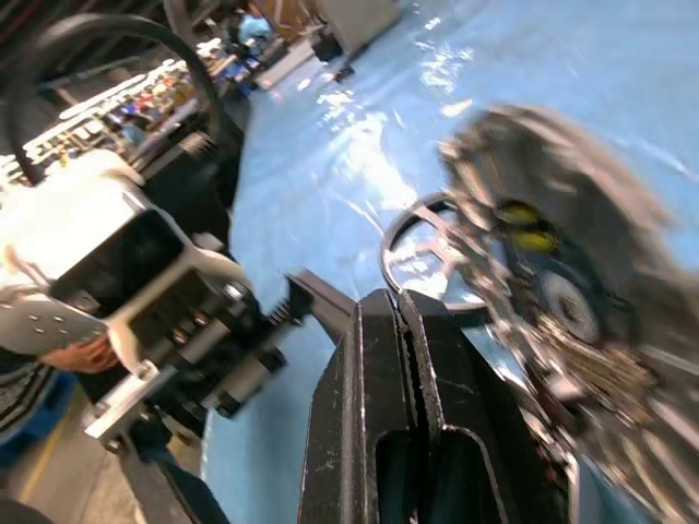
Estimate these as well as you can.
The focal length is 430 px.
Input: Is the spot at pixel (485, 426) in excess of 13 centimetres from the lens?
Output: no
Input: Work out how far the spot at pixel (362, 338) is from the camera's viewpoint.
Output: 7.1 centimetres
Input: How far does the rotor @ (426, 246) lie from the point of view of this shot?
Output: 26.4 centimetres
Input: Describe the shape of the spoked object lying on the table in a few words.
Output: Round, like a wheel
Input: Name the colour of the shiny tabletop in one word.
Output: Blue
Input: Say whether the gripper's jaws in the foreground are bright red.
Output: No, the gripper's jaws are black.
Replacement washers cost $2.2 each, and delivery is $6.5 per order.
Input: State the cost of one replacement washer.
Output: One replacement washer costs $2.2.
